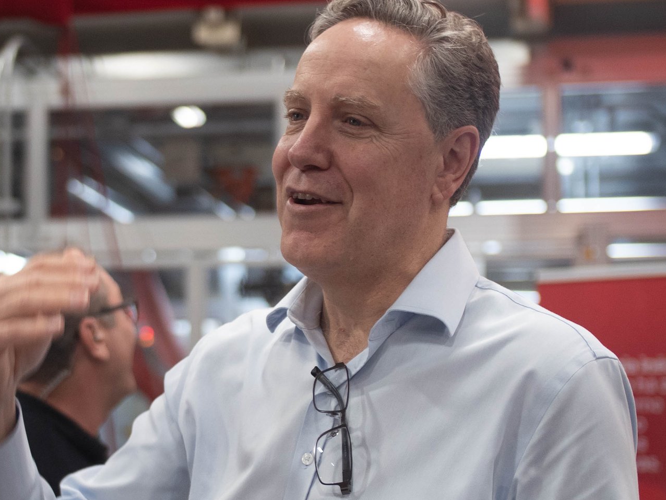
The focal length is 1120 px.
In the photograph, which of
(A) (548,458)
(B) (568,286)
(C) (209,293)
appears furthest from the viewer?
(C) (209,293)

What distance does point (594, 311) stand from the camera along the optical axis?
431 cm

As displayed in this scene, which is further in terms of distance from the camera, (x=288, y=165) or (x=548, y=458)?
(x=288, y=165)

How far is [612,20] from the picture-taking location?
6.00 meters

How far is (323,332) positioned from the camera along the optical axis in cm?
164

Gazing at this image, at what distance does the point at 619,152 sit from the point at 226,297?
2310 mm

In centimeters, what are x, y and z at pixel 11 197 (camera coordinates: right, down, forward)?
(-185, -30, 635)

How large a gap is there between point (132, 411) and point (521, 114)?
270cm

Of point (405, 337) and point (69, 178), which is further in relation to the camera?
point (69, 178)

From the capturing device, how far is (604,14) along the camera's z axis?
5977mm

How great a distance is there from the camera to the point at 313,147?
5.11 feet

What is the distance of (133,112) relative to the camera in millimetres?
6462

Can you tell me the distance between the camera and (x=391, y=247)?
1.57 meters

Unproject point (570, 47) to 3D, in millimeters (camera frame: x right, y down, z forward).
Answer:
(1210, -1035, 5993)

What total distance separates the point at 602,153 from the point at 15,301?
5309mm

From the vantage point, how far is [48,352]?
2.16m

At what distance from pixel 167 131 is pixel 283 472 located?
5485mm

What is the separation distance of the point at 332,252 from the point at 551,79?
15.2ft

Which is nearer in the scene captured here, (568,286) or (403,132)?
(403,132)

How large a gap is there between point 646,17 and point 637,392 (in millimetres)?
2488

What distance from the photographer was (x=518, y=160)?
21.7ft

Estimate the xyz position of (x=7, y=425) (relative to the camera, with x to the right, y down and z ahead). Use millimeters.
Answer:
(-402, 215, 1338)

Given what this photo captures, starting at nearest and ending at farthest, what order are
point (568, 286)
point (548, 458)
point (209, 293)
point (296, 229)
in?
1. point (548, 458)
2. point (296, 229)
3. point (568, 286)
4. point (209, 293)
